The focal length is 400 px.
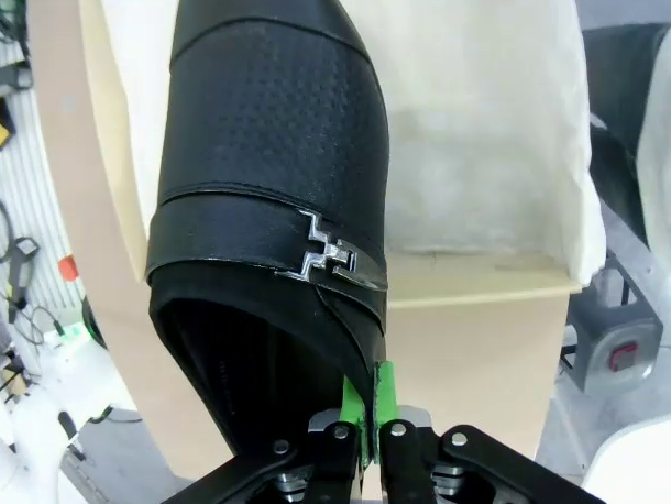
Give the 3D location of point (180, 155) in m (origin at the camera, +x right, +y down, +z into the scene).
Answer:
(-0.050, -0.031, 0.120)

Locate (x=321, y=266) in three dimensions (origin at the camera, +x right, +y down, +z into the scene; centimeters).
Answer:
(-0.4, 0.4, 11.6)

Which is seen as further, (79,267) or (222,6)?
(79,267)

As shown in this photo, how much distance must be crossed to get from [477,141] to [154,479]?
111.17 inches

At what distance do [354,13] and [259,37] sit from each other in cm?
23.3

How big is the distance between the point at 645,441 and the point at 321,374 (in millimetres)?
571

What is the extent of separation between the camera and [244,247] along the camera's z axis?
107mm

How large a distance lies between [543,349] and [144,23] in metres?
0.536

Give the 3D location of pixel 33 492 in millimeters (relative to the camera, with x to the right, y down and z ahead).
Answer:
(-459, 357, 390)

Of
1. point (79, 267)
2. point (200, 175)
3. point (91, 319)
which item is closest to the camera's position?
point (200, 175)

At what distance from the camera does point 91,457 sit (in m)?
2.271

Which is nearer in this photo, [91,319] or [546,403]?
[546,403]

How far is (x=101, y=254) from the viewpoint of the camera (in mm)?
447

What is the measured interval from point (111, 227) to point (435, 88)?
15.35 inches

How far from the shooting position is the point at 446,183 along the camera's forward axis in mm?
351

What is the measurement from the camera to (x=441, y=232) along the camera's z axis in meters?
0.367

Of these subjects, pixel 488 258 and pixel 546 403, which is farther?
pixel 546 403

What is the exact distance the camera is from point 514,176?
13.13 inches

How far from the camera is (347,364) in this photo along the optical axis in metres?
0.114

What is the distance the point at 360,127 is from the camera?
0.137m

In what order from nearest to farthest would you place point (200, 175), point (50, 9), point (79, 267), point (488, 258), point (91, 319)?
point (200, 175), point (488, 258), point (50, 9), point (79, 267), point (91, 319)

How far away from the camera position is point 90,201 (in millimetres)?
422

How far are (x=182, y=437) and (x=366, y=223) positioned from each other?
57.4 centimetres
